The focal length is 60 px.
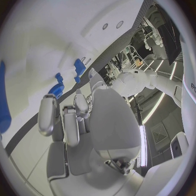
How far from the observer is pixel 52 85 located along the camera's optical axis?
0.382 feet

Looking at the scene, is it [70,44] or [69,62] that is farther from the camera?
[69,62]

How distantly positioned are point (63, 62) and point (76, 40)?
0.145ft

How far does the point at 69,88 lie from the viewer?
26.9cm

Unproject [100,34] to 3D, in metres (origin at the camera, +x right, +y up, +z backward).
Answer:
(0.007, 0.109, -0.095)

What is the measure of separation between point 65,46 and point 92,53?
0.322 feet

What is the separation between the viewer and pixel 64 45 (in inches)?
2.46

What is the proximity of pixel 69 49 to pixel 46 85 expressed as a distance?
0.275 feet

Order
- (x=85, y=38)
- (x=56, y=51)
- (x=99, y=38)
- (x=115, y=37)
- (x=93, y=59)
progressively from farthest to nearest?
(x=93, y=59)
(x=115, y=37)
(x=99, y=38)
(x=85, y=38)
(x=56, y=51)

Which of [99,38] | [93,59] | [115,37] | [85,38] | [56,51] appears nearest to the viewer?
[56,51]

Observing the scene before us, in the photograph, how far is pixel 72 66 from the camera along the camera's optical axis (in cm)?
12.9

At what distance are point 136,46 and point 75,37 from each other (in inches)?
138.53

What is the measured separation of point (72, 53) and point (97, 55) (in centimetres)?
12.0

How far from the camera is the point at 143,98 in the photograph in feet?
10.329

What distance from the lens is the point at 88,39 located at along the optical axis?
0.089 metres

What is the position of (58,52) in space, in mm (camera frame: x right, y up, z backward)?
(-59, 55, -63)

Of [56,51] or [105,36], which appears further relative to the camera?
[105,36]

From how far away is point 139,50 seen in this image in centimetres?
209.2

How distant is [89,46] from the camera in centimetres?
10.9

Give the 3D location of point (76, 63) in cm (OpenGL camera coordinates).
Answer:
(-4.8, 6.3, -11.8)

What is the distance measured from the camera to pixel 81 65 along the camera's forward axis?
0.377ft

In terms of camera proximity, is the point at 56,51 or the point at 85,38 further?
the point at 85,38

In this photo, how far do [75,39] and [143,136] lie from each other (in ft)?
2.549
